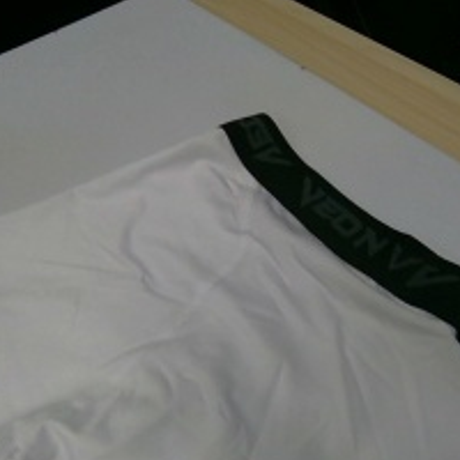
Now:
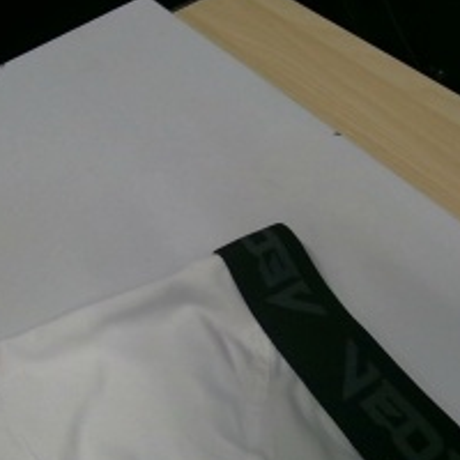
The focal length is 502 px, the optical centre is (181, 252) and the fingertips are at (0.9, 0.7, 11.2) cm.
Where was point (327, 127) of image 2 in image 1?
[294, 64]
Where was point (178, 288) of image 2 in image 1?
[195, 147]
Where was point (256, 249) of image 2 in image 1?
[246, 125]
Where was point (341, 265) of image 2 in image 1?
[303, 140]
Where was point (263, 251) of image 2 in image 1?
[250, 127]
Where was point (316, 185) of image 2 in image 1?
[287, 96]
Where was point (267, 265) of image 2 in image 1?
[253, 135]
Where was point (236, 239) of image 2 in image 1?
[232, 120]
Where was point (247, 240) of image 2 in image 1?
[240, 120]
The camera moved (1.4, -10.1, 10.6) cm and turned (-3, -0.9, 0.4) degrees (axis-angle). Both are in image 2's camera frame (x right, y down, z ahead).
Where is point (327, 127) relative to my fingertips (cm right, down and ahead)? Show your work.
Match in image 1: (294, 64)
Lens distortion: small
Corrected for the turn = (294, 64) rotated by (3, 0.9, -0.4) degrees = (303, 32)
Shift in y = 32 - 127 = -95 px
Pixels from centre = 32 - 252 = -220 px
Depth = (focal length * move down - pixels from centre * move ahead) / shift = (502 * (-10.1) - (-220) * 10.6) / (-95) = (-5070.2 - (-2332)) / (-95) = -2738.2 / (-95) = 28.8 cm
Right of the camera = (x - centre x) * depth / focal length = (327 - 181) * 28.8 / 502 = 8.4 cm
Down from the camera = (y - centre y) * depth / focal length = (127 - 252) * 28.8 / 502 = -7.2 cm
From the fingertips = (right, down, depth) - fingertips = (8.4, -7.2, 28.8) - (0.9, 0.7, 11.2) = (7.5, -7.9, 17.6) cm
If I closed now, would that point be between the fingertips? no
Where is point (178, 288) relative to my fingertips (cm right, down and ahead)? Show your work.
Match in image 1: (195, 147)
Lens distortion: small
Corrected for the turn = (195, 147) rotated by (3, 0.9, -0.4) degrees = (202, 119)
Shift in y = 119 - 288 = -169 px
Pixels from centre = 119 - 252 = -133 px
Depth = (focal length * move down - pixels from centre * move ahead) / shift = (502 * (-10.1) - (-133) * 10.6) / (-169) = (-5070.2 - (-1409.8)) / (-169) = -3660.4 / (-169) = 21.7 cm
Right of the camera = (x - centre x) * depth / focal length = (178 - 181) * 21.7 / 502 = -0.1 cm
Down from the camera = (y - centre y) * depth / focal length = (288 - 252) * 21.7 / 502 = 1.6 cm
From the fingertips = (right, down, depth) - fingertips = (-0.1, 1.6, 21.7) - (0.9, 0.7, 11.2) = (-1.0, 0.9, 10.5) cm
If I closed now, would that point be between the fingertips? no
